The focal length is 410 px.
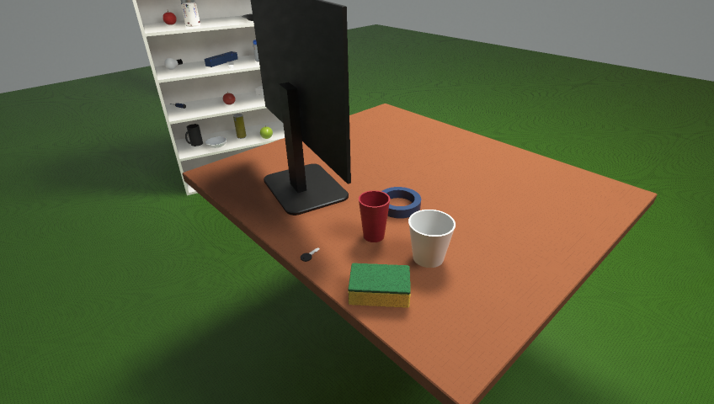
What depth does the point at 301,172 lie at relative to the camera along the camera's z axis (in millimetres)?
1040

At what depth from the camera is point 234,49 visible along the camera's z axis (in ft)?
7.40

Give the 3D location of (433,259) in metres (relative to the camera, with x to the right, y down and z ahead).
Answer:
(0.151, 0.114, 0.815)

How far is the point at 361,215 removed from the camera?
2.874ft

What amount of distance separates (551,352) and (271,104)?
1.20 m

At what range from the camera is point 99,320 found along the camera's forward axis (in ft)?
4.98

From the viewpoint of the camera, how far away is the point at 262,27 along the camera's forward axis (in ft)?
3.40

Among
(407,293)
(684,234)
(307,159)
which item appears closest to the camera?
(407,293)

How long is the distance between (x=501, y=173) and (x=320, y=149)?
0.55m

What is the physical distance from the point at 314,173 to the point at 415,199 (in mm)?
310

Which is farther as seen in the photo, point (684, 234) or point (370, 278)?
point (684, 234)

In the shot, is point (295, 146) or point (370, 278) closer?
point (370, 278)

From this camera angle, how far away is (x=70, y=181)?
7.892ft

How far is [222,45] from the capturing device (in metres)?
2.22

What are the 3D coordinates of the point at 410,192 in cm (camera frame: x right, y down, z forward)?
(13.4, -2.4, 103.3)

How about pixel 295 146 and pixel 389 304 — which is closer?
pixel 389 304

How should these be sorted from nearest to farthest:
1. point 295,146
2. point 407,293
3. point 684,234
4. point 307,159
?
point 407,293, point 295,146, point 307,159, point 684,234

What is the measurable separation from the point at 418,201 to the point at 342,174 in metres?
0.24

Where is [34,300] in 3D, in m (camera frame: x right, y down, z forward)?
(-1.261, 0.384, 1.608)

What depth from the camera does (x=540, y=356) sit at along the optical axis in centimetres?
136.1

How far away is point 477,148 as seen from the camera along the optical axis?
4.251 feet

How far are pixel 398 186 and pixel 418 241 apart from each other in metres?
0.33

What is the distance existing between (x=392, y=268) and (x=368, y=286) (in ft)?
0.22
